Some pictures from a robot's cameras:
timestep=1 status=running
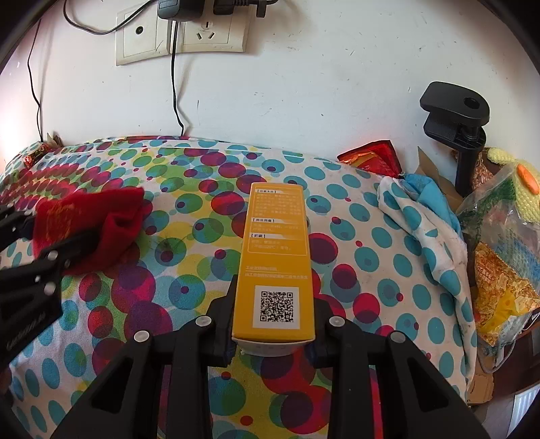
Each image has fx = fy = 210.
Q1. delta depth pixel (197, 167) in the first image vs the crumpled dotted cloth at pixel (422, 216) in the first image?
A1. By about 4.5 cm.

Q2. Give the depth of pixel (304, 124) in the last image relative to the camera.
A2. Somewhere near 22.0 cm.

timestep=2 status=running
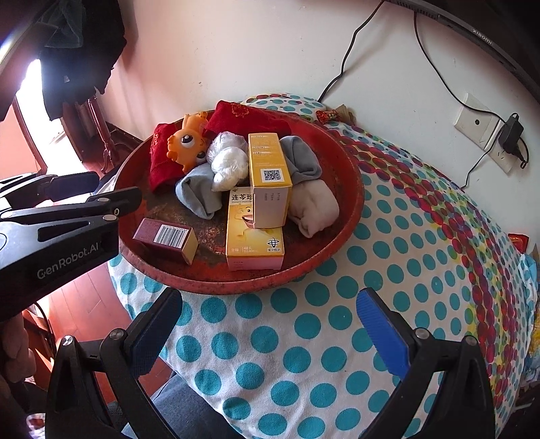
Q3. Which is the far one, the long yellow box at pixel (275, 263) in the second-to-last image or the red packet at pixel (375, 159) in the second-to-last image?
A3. I'd go with the red packet.

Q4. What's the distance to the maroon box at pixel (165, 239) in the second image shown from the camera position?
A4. 17.9 cm or so.

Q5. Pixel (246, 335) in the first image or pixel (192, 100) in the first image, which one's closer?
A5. It looks like pixel (246, 335) in the first image is nearer.

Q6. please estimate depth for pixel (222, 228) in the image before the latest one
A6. Somewhere near 15.6 cm.

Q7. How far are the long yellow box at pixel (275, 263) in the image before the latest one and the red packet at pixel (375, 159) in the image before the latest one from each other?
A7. Straight line: 21.7 cm.

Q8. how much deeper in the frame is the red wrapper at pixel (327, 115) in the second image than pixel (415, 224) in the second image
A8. About 12.5 cm further away.

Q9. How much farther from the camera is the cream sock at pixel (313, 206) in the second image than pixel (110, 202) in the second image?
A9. It's 9.8 cm farther away.

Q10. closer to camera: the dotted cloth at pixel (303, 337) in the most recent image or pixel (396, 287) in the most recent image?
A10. The dotted cloth at pixel (303, 337) in the most recent image, it seems.

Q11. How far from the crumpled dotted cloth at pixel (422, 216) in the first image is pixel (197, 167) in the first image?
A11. I get 22.9 cm.

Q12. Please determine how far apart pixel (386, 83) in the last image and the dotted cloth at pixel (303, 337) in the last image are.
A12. It comes to 45.3 cm.

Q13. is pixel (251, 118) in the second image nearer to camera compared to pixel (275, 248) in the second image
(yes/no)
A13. No.

